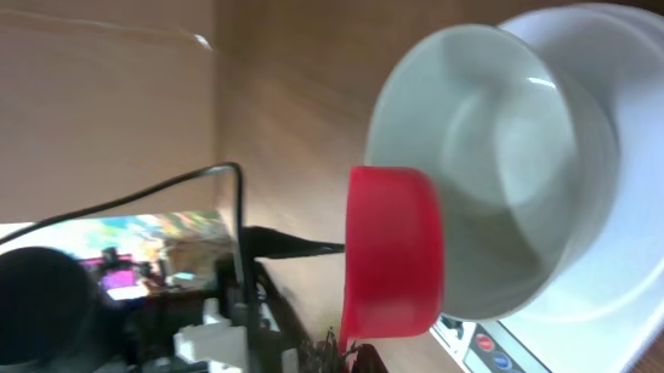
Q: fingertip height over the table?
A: 0.161 m.
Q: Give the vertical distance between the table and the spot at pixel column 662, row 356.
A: 0.000 m.
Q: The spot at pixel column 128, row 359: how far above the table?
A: 0.214 m.
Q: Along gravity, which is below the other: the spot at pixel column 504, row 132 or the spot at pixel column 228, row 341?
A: The spot at pixel column 504, row 132.
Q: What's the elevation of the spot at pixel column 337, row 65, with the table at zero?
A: 0.000 m.
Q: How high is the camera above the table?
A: 0.204 m.
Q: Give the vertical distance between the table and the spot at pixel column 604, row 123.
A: 0.043 m.
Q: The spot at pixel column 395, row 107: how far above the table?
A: 0.077 m.
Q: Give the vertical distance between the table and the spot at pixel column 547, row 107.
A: 0.046 m.
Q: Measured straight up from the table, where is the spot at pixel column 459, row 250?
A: 0.053 m.
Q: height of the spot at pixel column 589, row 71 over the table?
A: 0.040 m.
